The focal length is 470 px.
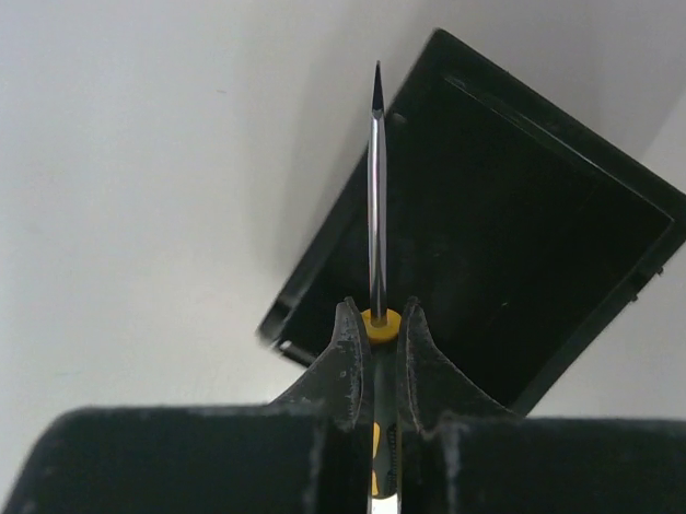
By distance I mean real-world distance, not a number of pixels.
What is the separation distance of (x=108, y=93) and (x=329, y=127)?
120 millimetres

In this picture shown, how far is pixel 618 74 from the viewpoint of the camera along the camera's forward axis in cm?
21.6

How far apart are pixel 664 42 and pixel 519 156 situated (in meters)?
0.084

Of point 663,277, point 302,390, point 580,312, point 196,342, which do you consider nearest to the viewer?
point 302,390

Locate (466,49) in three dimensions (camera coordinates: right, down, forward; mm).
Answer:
(43, -72, 161)

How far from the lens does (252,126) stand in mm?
258

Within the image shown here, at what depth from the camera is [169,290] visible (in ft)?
0.992

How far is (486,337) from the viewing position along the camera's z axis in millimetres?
258

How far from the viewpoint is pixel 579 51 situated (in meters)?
0.216

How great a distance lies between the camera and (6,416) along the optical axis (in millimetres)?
359

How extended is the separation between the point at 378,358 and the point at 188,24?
0.711 feet

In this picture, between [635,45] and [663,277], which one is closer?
[635,45]

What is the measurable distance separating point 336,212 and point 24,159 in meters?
0.207

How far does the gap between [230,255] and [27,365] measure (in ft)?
0.564

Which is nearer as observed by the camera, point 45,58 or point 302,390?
point 302,390

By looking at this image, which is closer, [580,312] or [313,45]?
[580,312]

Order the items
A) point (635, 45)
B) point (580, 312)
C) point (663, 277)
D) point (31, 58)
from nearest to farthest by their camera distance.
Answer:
point (580, 312), point (635, 45), point (663, 277), point (31, 58)

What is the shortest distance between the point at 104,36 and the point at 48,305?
0.171 metres

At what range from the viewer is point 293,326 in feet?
0.688

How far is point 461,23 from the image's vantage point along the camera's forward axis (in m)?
0.222

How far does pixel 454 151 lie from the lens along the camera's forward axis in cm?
23.5

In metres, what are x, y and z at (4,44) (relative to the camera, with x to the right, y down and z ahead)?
(-0.175, -0.111, 0.265)

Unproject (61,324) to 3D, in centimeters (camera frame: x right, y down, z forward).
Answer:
(-18.0, 4.4, 32.4)
